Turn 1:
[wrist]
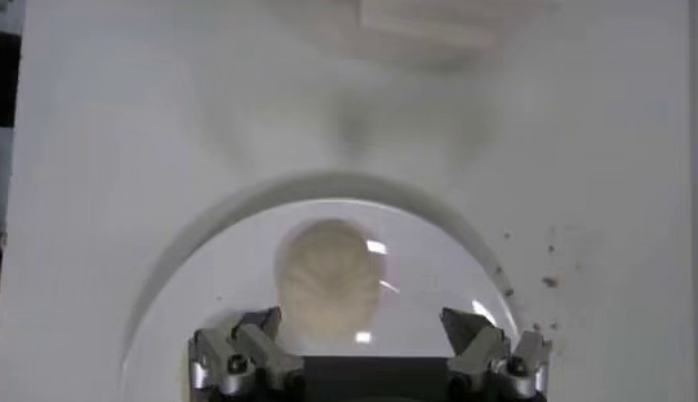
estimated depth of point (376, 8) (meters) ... 0.270
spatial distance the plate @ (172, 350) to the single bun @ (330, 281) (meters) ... 0.129
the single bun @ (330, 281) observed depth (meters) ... 0.336
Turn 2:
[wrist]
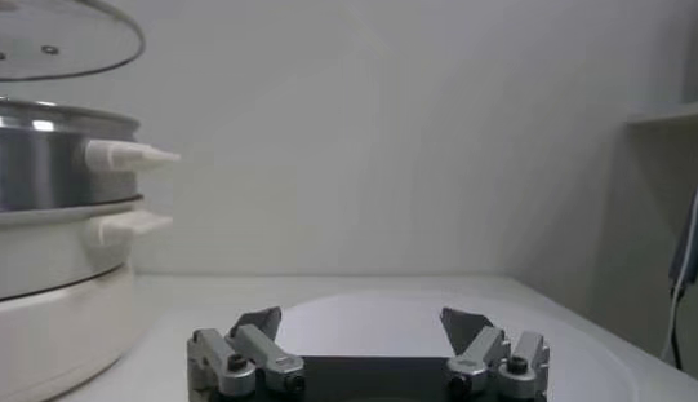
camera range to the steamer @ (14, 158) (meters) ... 0.279
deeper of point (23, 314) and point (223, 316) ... point (223, 316)
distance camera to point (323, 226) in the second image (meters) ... 0.708
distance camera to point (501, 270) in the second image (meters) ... 0.749
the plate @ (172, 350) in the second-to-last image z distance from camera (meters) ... 0.306
